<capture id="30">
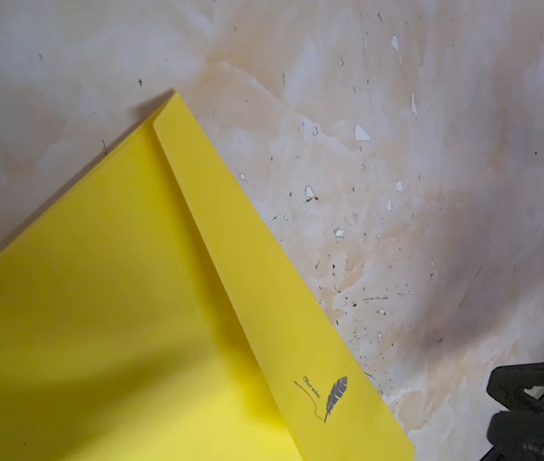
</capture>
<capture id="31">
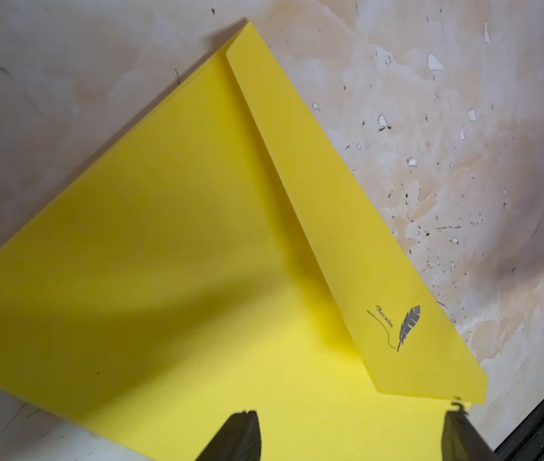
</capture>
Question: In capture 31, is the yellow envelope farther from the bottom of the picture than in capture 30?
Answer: yes

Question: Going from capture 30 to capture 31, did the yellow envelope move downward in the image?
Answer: no

